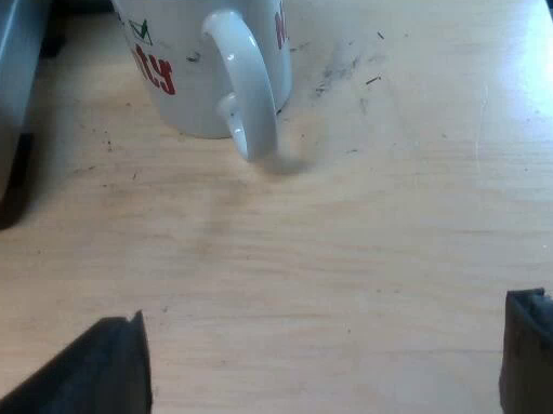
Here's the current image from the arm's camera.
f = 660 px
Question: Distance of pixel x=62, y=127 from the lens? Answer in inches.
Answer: Approximately 15.0 inches.

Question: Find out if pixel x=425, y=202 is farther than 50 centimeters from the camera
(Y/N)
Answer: N

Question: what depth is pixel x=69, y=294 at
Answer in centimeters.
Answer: Its depth is about 31.9 centimeters.

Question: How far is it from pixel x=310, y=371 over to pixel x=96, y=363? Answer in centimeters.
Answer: approx 20.3 centimeters

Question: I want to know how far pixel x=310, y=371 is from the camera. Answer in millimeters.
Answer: I'd say 284 millimeters.

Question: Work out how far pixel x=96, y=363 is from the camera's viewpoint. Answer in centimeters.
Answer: Approximately 9.2 centimeters.

